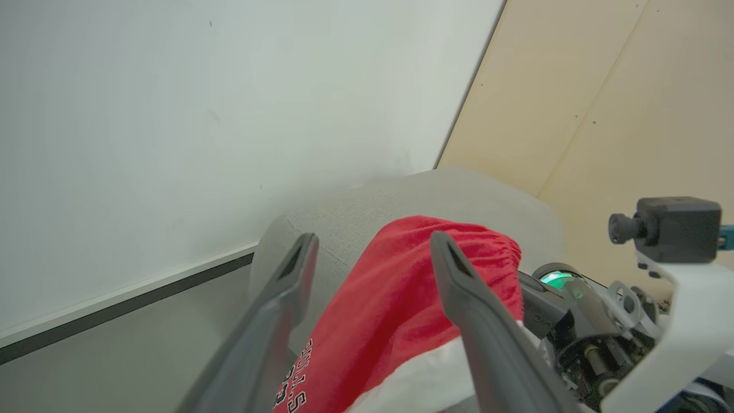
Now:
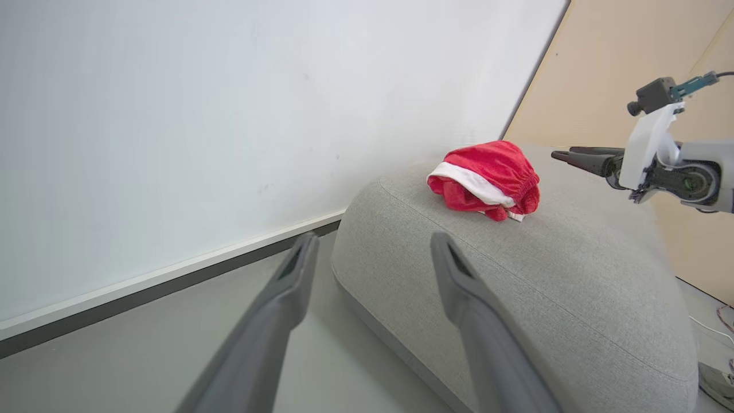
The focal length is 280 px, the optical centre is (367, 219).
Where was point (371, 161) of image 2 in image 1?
[299, 188]
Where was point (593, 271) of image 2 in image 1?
hidden
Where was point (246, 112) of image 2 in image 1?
[153, 154]
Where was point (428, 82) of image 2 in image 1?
[351, 114]
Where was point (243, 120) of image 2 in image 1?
[151, 161]
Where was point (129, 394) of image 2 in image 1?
out of view
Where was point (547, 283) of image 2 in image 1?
hidden
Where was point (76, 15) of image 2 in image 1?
out of view
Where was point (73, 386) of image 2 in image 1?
out of view
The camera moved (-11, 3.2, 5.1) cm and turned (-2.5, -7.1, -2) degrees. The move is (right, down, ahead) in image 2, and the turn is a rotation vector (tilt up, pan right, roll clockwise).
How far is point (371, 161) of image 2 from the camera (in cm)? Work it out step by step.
Same point in image 1: (299, 188)
Lens distortion: small
Without the rotation = (299, 188) rotated by (2.5, 7.1, 2) degrees = (336, 175)
Disparity in x = 336 - 371 = -35 px
Pixels from centre = 336 - 367 = -31 px
Depth = (focal length · move right - pixels from centre · move ahead) / disparity = (280 · (-11) - (-31) · 5.1) / (-35) = (-3080 - (-158.1)) / (-35) = -2921.9 / (-35) = 83.5 cm
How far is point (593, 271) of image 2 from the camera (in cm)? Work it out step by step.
Same point in image 1: hidden, so can't triangulate
Depth by eye ≈ 37.8 cm
